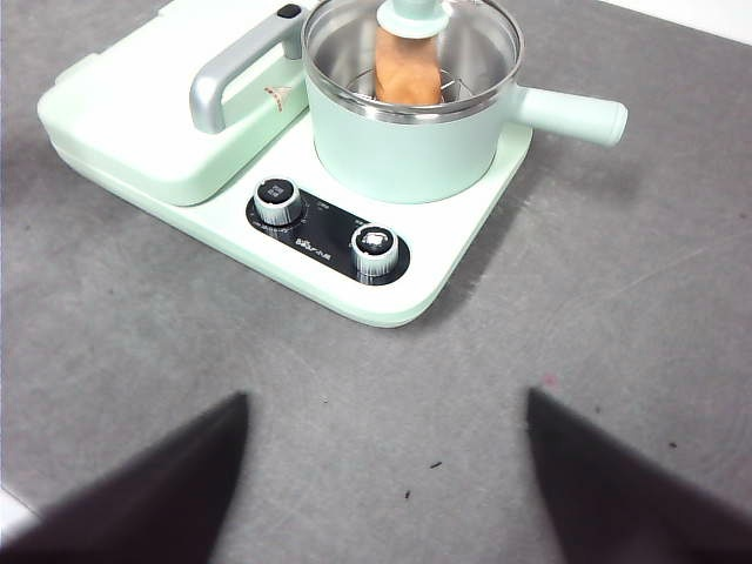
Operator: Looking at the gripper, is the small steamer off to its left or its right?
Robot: right
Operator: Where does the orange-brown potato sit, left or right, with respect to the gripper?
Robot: right
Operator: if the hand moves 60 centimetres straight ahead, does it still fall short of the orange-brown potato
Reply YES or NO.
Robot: NO
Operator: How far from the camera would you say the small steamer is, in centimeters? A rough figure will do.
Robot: 36 centimetres
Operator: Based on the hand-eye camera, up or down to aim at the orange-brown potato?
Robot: up
